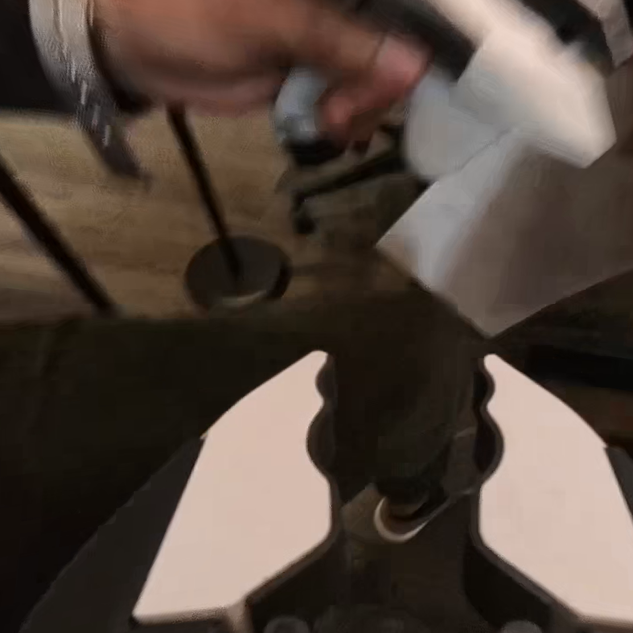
Which is nearer to us in this shot, pixel x=259, y=312 or pixel x=322, y=437?
pixel x=322, y=437
What's the spatial distance between pixel x=270, y=93 and pixel x=250, y=546?
0.189 m
What's the range from the camera to pixel x=378, y=321?
0.349 m
